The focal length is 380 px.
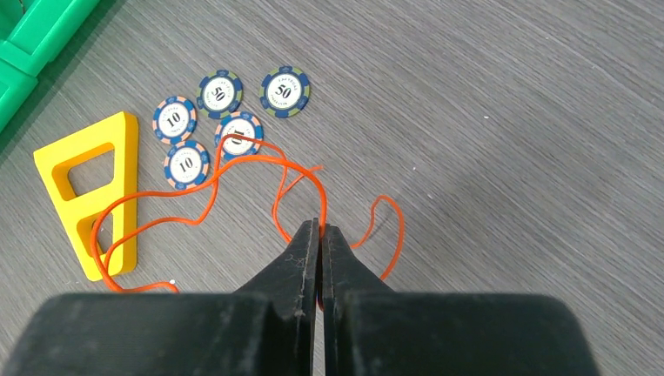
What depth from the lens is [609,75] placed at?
23.8cm

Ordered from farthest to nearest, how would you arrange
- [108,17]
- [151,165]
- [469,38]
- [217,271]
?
[108,17]
[151,165]
[217,271]
[469,38]

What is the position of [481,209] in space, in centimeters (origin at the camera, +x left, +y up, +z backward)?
(-9.8, -1.4, -24.8)

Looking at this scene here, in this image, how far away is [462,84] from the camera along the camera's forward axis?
258 millimetres

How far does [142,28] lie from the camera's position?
32.5 cm

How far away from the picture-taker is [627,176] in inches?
9.07

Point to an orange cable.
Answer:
[215,188]

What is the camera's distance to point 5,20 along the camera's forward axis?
344mm

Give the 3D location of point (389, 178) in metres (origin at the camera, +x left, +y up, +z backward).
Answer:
(-0.040, 0.006, -0.263)

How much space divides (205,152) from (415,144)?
0.16 meters

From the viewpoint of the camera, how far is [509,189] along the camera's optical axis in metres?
0.24

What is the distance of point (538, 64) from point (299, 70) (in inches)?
6.52

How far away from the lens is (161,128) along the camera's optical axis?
0.31 meters

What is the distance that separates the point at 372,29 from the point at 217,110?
13.4 centimetres

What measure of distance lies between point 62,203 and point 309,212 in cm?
21.0

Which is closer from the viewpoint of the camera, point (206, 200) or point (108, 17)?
point (206, 200)

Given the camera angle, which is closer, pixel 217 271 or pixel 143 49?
pixel 217 271

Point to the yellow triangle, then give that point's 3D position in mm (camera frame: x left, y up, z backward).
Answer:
[124,153], at (166, 28, -298)

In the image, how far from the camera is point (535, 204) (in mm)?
240
